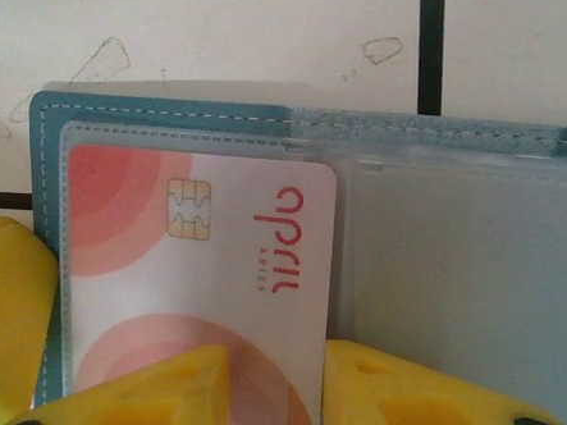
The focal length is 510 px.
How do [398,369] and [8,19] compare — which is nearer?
[398,369]

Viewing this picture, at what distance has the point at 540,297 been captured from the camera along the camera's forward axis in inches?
3.52

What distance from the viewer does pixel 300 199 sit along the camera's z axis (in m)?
0.089

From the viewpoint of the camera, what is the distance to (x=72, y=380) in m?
0.113

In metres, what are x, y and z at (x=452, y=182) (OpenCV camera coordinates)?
(0.029, -0.005, 0.088)

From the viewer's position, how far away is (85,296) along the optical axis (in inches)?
4.20

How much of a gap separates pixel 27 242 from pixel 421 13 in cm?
9.0

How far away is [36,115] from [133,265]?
4.0 cm

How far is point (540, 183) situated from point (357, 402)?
4.7 centimetres

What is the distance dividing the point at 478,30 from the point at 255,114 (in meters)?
0.041

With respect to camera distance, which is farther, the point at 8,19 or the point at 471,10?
the point at 8,19

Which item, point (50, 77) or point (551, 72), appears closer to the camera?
point (551, 72)

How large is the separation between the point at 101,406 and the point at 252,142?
49 millimetres

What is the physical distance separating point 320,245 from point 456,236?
0.94 inches

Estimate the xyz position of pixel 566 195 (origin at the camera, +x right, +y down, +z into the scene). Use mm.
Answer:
(47, -3, 85)

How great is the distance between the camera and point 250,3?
9.1 centimetres

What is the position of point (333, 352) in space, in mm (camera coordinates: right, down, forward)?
(8, 23, 86)

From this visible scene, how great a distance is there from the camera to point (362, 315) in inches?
3.76

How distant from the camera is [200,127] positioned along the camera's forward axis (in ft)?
0.312

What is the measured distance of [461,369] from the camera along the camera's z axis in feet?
0.311

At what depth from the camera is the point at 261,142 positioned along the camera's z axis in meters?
0.091
